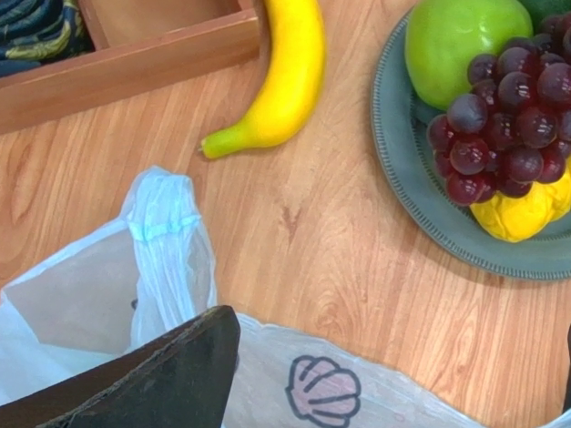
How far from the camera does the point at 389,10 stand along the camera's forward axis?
1.379ft

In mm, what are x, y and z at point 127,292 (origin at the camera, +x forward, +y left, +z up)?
(360, 87, -46)

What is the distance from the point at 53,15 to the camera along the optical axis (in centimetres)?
36.5

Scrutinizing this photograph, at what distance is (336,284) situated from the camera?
14.70 inches

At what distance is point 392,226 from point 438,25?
126 millimetres

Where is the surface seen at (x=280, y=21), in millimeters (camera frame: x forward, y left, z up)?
(382, 1, 119)

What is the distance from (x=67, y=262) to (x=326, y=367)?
15.3 centimetres

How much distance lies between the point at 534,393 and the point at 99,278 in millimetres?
274

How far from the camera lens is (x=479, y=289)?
37.3 centimetres

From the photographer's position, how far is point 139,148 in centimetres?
39.4

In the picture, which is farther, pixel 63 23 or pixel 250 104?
pixel 250 104

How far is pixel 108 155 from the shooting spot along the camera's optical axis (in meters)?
0.39

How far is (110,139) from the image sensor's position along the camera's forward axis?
1.298 feet

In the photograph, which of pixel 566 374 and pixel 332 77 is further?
pixel 332 77

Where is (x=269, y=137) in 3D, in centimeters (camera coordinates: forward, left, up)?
(37.3, 0.8, 4.6)

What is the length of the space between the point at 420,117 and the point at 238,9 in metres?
0.13

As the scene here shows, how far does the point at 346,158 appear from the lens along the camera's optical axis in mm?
393

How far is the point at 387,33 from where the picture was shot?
0.42m

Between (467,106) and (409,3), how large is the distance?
0.17 meters

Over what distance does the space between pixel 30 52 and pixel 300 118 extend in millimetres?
146

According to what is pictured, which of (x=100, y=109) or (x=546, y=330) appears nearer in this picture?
(x=546, y=330)
